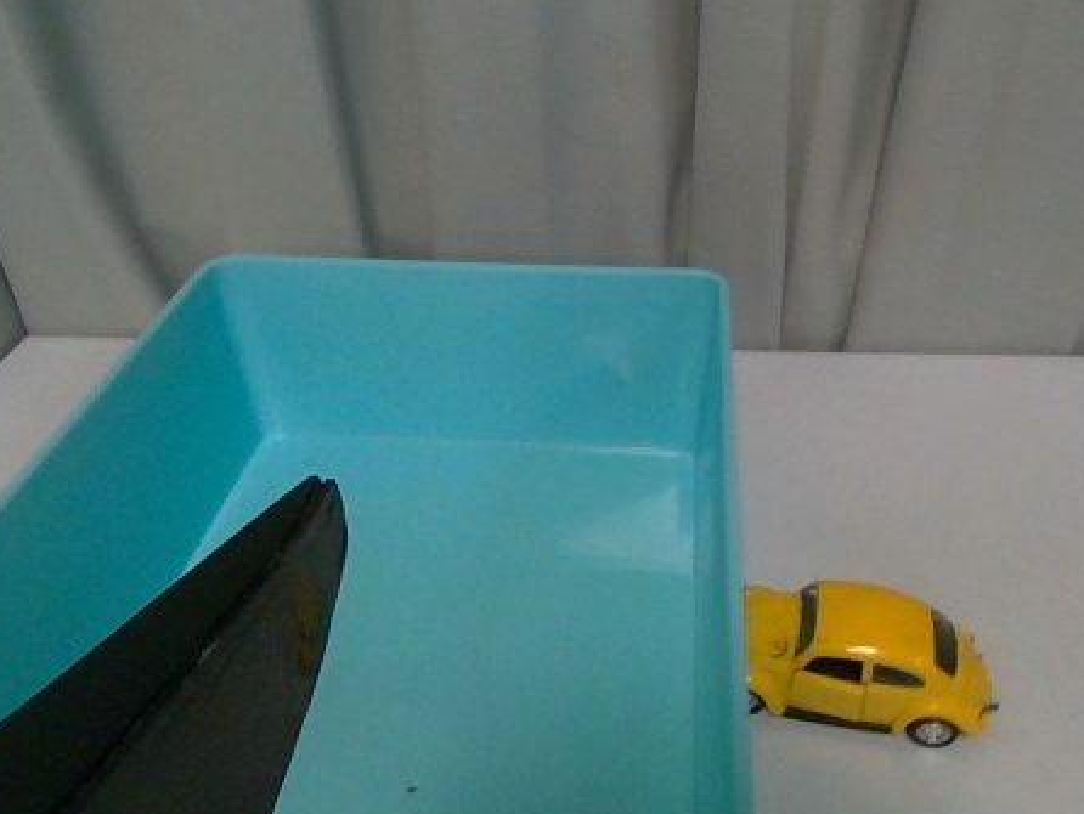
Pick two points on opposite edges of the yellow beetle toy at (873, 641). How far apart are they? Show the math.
True size: about 5.0 cm
Opposite edges: (856, 725), (884, 589)
Size in pixels = sqrt((884 - 856)^2 + (725 - 589)^2) = 139 px
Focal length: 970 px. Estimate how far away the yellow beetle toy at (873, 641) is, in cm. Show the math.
Depth = focal length * true size / size in pixels = 970 * 5.0 / 139 = 34.9 cm
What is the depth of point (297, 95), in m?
0.460
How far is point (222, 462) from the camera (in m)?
0.444
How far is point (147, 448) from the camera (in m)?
0.387
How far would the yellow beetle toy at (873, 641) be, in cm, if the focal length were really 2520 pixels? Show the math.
Depth = focal length * true size / size in pixels = 2520 * 5.0 / 139 = 90.6 cm
